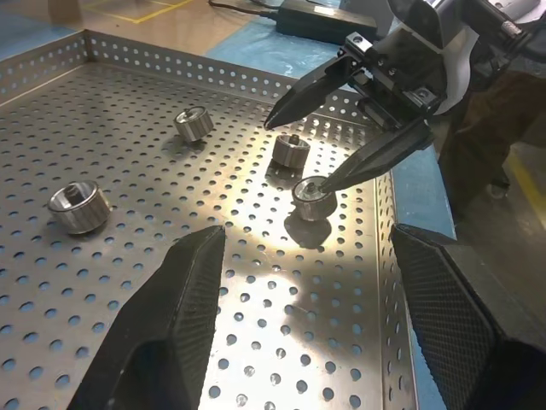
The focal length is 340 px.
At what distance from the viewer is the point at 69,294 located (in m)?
0.199

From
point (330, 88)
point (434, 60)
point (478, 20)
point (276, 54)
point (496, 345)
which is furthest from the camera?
point (276, 54)

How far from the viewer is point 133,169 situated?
295 millimetres

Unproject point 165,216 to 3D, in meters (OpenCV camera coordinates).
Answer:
(-0.081, 0.008, 0.256)

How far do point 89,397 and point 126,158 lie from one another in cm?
28.3

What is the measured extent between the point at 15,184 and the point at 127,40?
0.259 metres

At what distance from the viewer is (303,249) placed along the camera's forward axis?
250 mm

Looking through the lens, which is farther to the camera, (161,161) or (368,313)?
(161,161)

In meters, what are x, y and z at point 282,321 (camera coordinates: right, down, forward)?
(0.007, 0.070, 0.202)

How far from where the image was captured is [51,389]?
160 mm

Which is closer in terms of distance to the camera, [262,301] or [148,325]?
[148,325]

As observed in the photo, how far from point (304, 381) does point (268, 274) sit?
0.236ft

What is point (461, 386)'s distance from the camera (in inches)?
2.64

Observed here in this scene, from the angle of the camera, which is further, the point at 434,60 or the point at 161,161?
the point at 161,161

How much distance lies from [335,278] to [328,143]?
0.618 ft

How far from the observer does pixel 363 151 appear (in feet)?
0.657

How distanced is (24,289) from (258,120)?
28.2 cm

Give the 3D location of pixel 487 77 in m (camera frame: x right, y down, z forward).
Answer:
(0.144, -0.087, 0.220)

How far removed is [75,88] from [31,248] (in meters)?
0.253

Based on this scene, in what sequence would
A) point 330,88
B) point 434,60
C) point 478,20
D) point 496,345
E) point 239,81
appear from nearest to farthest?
point 496,345 → point 478,20 → point 434,60 → point 330,88 → point 239,81

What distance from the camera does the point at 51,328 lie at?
7.14 inches

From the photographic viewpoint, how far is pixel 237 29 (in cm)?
65.9

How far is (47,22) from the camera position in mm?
529
